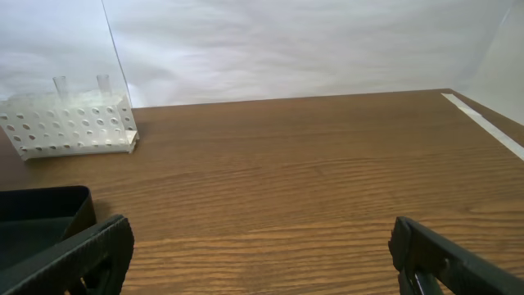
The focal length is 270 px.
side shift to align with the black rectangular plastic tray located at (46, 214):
0.275m to the left
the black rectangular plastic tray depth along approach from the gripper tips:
0.142m
